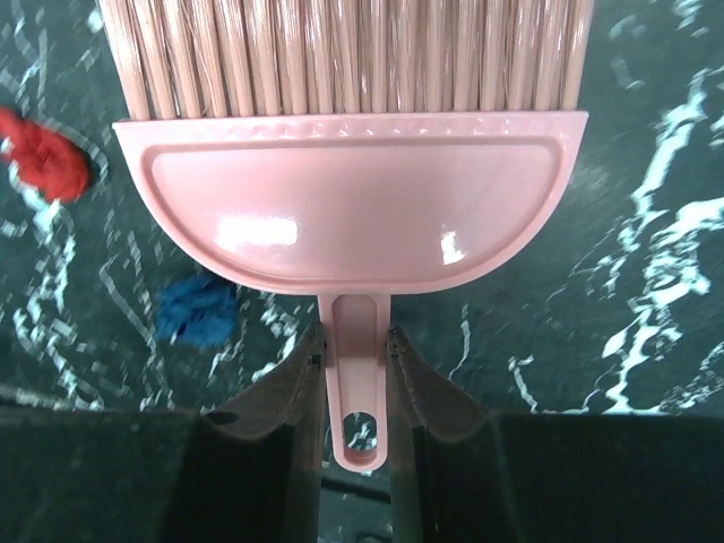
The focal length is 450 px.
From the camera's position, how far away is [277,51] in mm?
101

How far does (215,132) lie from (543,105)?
81 mm

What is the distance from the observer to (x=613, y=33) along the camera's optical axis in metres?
0.143

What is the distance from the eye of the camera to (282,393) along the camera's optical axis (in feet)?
0.288

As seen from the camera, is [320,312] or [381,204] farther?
[320,312]

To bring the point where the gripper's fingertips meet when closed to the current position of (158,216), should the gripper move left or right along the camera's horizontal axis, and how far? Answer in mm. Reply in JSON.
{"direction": "left", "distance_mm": 55}

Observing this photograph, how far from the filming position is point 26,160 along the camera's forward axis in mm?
203

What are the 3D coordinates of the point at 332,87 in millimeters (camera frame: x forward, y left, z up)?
(104, 7, 44)

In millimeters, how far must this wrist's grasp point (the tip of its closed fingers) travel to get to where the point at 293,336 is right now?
104

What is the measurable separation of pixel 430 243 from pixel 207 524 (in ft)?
0.325

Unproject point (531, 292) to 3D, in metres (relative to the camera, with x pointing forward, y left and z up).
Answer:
(0.199, -0.076, -0.007)

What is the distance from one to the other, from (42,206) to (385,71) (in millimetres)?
222

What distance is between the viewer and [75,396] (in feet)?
1.067

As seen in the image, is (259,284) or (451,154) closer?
(451,154)

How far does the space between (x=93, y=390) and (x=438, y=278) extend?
0.975 ft

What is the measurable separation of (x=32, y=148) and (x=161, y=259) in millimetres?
75

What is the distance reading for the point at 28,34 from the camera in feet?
0.612

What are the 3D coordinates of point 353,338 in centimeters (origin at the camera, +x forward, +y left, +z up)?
(14.6, 0.3, -2.1)

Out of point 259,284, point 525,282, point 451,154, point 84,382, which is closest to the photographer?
point 451,154

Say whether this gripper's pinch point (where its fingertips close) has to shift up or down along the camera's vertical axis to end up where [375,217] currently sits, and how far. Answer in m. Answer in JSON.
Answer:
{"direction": "up", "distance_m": 0.036}

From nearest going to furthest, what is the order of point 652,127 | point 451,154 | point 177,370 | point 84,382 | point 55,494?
point 55,494 < point 451,154 < point 652,127 < point 177,370 < point 84,382

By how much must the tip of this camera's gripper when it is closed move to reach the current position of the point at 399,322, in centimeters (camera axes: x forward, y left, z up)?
(7.5, -2.0, -0.4)

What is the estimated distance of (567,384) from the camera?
0.221 m

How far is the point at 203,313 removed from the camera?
225 mm

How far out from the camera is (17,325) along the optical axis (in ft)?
0.970

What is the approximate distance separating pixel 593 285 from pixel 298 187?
0.462 feet

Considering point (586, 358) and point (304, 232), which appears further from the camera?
point (586, 358)
